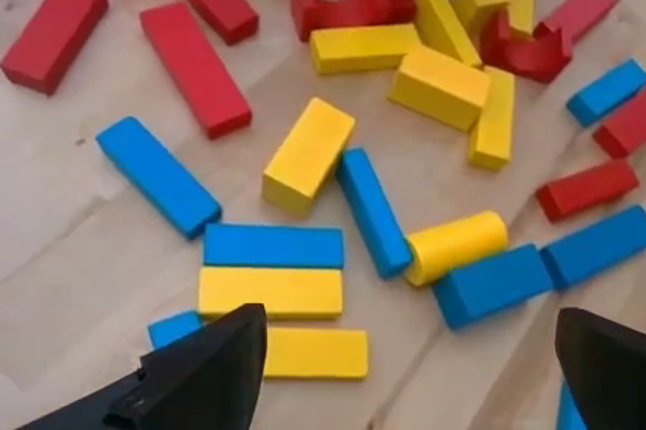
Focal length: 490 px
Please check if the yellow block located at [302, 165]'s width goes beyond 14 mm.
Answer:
Yes.
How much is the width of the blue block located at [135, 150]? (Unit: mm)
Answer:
26 mm.
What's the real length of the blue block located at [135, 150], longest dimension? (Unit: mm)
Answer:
77 mm.
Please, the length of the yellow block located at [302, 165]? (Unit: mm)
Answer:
66 mm.
